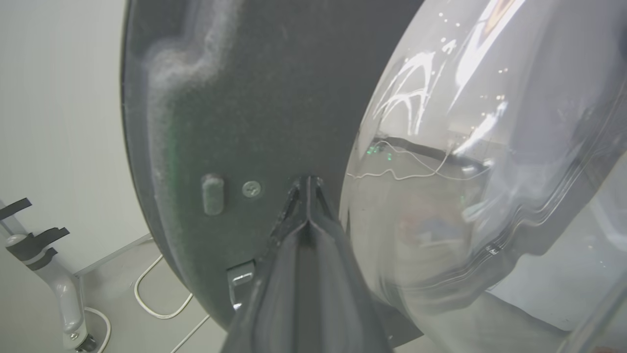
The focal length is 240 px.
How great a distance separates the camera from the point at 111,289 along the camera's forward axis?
75.6cm

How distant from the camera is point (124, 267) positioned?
828mm

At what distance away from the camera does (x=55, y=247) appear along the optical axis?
677mm

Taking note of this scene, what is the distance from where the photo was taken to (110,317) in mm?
676

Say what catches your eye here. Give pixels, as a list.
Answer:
- glass bowl [465, 171]
- small peg [212, 195]
- screw [251, 189]
- white cable [142, 304]

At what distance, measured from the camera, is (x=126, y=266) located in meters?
0.83

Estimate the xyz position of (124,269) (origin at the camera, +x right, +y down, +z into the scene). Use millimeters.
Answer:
(-661, 354, 824)

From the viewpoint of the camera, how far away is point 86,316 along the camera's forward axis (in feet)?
2.22

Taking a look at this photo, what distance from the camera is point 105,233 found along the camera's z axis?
77.2 cm

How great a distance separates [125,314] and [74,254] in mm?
258

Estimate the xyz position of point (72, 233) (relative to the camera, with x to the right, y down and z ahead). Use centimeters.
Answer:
(-73.1, 19.6, 70.1)

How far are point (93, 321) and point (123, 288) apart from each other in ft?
0.37

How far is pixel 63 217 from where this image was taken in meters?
0.67
